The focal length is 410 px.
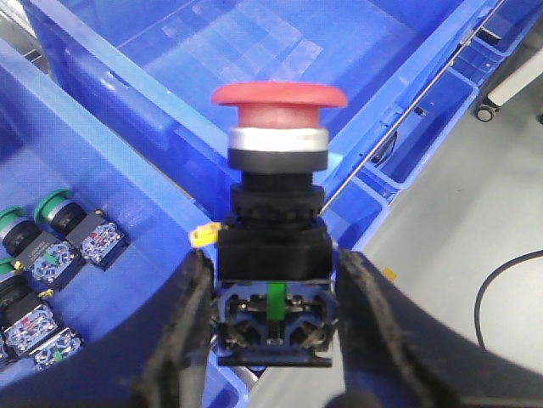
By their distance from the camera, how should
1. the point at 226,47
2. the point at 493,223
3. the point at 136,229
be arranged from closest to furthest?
the point at 136,229 < the point at 226,47 < the point at 493,223

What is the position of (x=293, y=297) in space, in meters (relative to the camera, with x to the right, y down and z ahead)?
(0.006, 0.030, 0.112)

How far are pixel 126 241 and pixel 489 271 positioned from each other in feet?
4.055

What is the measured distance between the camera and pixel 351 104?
52.0 cm

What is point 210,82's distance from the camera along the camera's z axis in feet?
1.647

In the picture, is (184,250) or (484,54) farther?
(484,54)

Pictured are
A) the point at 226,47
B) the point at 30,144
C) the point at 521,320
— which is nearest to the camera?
the point at 30,144

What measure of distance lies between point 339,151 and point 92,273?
0.248 meters

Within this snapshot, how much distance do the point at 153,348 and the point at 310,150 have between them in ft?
0.201

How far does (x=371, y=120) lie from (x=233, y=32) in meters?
0.301

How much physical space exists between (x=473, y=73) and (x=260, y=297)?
1.413 meters

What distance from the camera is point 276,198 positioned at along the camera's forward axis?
0.108m

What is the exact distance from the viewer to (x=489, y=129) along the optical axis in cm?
157.8

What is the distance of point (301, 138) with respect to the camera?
4.22 inches

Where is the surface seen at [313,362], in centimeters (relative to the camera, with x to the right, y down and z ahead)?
(1.1, 4.9, 11.6)

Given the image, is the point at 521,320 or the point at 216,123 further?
the point at 521,320

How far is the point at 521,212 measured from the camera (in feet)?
4.628

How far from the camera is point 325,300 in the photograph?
0.371 feet

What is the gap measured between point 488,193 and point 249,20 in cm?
119.2

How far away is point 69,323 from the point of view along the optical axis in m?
0.354

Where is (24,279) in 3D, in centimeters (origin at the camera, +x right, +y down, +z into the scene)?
(-20.4, 7.7, 34.4)

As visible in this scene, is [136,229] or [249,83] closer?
[249,83]

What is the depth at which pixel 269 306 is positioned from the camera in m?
0.112
